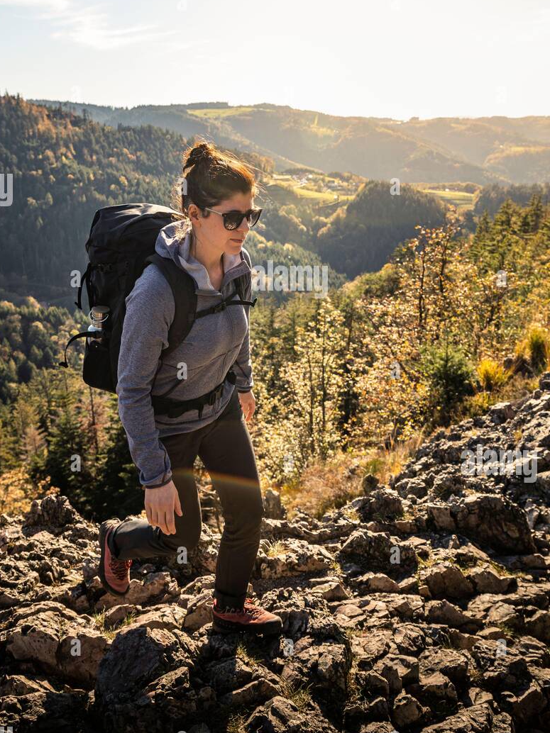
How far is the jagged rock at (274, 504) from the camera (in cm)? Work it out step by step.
Edge pixels: (271, 488), (271, 519)
Real size ~ 36.6 cm
Apparent size = 519 - 488 = 31 px
Focal length ~ 520 px
Distance = focal length * real size / apparent size = 520 * 36.6 / 31 = 613.9 cm
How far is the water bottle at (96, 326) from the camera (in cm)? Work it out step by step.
Edge pixels: (100, 306), (97, 342)
Real size ~ 21.0 cm
Apparent size = sqrt((100 - 97)**2 + (342 - 306)**2) = 36 px
Distance = focal length * real size / apparent size = 520 * 21.0 / 36 = 303.3 cm
